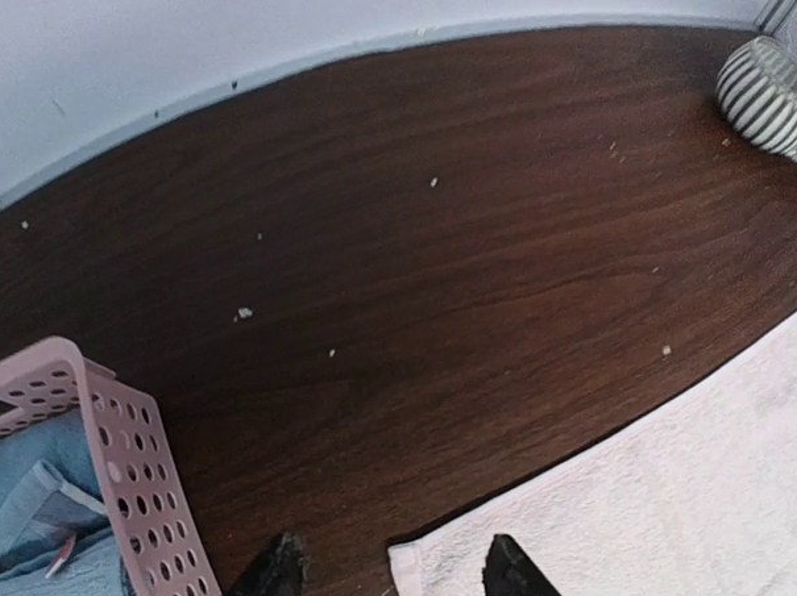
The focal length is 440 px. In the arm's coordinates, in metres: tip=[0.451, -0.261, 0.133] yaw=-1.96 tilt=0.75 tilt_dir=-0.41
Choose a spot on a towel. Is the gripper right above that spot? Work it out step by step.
Towel: pixel (663, 529)
Where the gripper would land: (387, 512)
Offset right in the image ~ 0.158 m
Offset up in the image ~ -0.024 m
Image right, in the arm's axes = (cos(yaw), sin(yaw)) = (cos(-1.96), sin(-1.96)) = (-0.379, -0.925)
Image up, in the arm's axes = (-sin(yaw), cos(yaw)) = (0.925, -0.379)
Move = offset right * image right + offset up * image up = 0.158 * (-0.379, -0.925) + (-0.024) * (0.925, -0.379) = (-0.082, -0.137) m
New position = tip + move = (0.451, -0.261) + (-0.082, -0.137) = (0.369, -0.398) m
Length of the move = sqrt((-0.082)**2 + (-0.137)**2) = 0.160 m
Lined up (within 0.02 m)? 0.160 >= 0.02, so no
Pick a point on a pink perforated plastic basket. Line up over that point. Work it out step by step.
Pink perforated plastic basket: pixel (49, 378)
Where the gripper would land: (387, 512)
Offset right in the image ~ -0.150 m
Offset up in the image ~ 0.049 m
Image right, in the arm's axes = (cos(yaw), sin(yaw)) = (cos(-1.96), sin(-1.96)) = (-0.379, -0.925)
Image up, in the arm's axes = (-sin(yaw), cos(yaw)) = (0.925, -0.379)
Move = offset right * image right + offset up * image up = -0.150 * (-0.379, -0.925) + 0.049 * (0.925, -0.379) = (0.102, 0.120) m
New position = tip + move = (0.451, -0.261) + (0.102, 0.120) = (0.553, -0.141) m
Length of the move = sqrt(0.102**2 + 0.120**2) = 0.157 m
Lined up already (within 0.02 m)? 0.157 >= 0.02, so no
